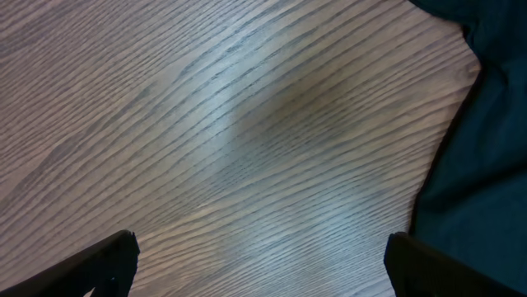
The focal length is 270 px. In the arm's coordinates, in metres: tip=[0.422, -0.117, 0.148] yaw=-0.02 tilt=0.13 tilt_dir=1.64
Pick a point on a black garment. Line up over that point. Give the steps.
Black garment: pixel (469, 221)
Spot straight below the gripper: (264, 136)
Error right in the image ≈ 0.200 m
Error up in the image ≈ -0.081 m
Image right, in the arm's axes = (cos(yaw), sin(yaw)) = (cos(-0.02), sin(-0.02)) = (1.000, -0.020)
Image up, in the arm's axes = (-sin(yaw), cos(yaw)) = (0.020, 1.000)
Move = error right · image right + error up · image up = 0.200 · (1.000, -0.020) + (-0.081) · (0.020, 1.000) = (0.198, -0.085) m
Target = tip + move = (0.422, -0.117) + (0.198, -0.085) = (0.620, -0.202) m
Distance to move = √(0.198² + (-0.085)²) = 0.215 m
Lined up already (within 0.02 m)? 0.215 ≥ 0.02, so no
